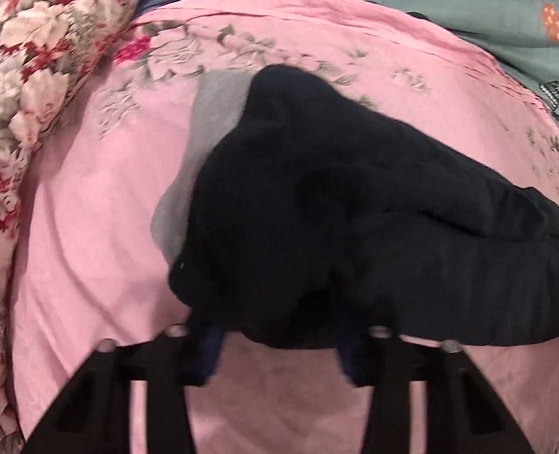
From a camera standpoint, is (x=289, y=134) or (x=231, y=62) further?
(x=231, y=62)

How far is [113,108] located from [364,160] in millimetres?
214

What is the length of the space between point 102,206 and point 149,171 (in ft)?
0.137

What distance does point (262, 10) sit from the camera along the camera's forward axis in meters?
0.236

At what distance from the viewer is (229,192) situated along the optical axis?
8.9 centimetres

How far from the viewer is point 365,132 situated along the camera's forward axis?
0.378ft

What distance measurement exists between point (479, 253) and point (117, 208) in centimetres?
24.6

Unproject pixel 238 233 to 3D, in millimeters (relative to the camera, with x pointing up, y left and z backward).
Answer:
(-3, 15, -91)

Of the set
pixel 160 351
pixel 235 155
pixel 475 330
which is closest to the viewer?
pixel 160 351

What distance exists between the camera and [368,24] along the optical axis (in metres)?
0.241

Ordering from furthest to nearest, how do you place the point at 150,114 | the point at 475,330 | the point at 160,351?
the point at 150,114 → the point at 475,330 → the point at 160,351

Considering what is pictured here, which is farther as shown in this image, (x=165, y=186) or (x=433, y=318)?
(x=165, y=186)

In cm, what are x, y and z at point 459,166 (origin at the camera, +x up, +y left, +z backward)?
(3.9, -11.9, -13.1)

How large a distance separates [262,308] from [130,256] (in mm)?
90

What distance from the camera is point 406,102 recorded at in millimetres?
204

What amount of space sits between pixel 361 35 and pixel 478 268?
304 millimetres

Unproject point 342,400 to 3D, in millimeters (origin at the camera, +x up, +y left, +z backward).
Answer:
(-94, -34, -108)

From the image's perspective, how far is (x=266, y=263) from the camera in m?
0.094

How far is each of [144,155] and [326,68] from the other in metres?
0.186

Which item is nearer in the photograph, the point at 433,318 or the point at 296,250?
the point at 296,250

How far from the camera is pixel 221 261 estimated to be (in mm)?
92

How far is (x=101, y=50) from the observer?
0.606 feet

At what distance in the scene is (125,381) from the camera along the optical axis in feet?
0.201
